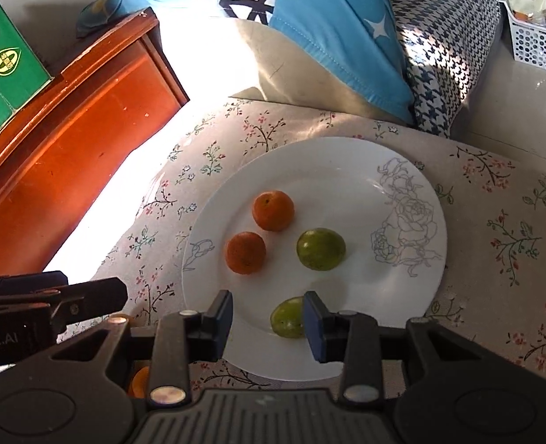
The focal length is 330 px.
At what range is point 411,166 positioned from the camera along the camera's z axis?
0.24 metres

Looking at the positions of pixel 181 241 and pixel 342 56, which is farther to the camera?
pixel 181 241

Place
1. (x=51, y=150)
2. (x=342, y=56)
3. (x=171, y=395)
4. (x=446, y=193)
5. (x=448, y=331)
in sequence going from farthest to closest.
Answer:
1. (x=51, y=150)
2. (x=342, y=56)
3. (x=446, y=193)
4. (x=448, y=331)
5. (x=171, y=395)

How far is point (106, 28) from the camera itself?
1.343 ft

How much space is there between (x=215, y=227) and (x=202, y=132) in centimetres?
16.6

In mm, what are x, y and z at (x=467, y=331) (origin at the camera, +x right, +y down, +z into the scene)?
(122, 68, 172)

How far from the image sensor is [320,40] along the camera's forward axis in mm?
254

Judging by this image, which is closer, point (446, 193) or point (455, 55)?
point (446, 193)

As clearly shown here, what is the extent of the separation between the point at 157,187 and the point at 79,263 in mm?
133

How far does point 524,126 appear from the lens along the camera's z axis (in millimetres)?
635

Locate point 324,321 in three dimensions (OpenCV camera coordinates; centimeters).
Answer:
(1.6, 3.1, 10.0)

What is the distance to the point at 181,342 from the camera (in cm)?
7.8

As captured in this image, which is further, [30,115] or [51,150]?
[51,150]

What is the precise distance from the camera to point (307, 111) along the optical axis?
1.086ft

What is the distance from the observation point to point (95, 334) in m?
0.08

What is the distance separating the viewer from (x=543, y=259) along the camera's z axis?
0.17 metres

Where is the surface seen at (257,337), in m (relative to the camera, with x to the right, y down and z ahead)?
(-0.010, 0.077, 0.212)

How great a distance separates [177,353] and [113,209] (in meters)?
0.35

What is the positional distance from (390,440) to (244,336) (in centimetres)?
18.0

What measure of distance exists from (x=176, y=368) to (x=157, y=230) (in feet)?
0.91

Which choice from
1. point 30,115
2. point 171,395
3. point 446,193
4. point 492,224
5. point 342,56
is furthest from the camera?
point 30,115

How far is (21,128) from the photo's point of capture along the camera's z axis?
285 mm

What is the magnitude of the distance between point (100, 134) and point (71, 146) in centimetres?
4.3
